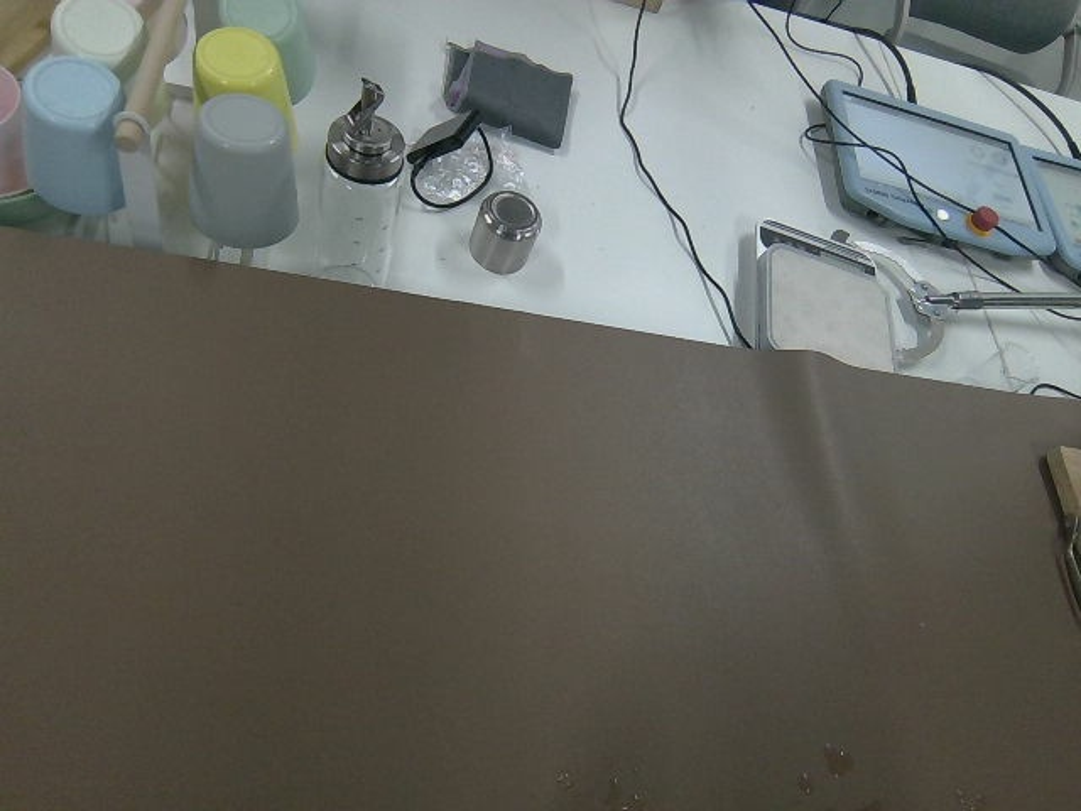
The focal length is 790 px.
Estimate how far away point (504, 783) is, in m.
0.41
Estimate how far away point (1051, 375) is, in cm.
87.3
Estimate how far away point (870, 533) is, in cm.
56.3
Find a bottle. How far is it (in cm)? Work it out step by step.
Location: (365, 144)
Opposite edges: (325, 176), (399, 186)
Size in the image = sqrt((399 - 325)^2 + (186 - 176)^2) = 75 px
Physical size ≈ 4.9 cm
Depth = focal length * physical size / size in the image = 790 * 4.9 / 75 = 51.6 cm
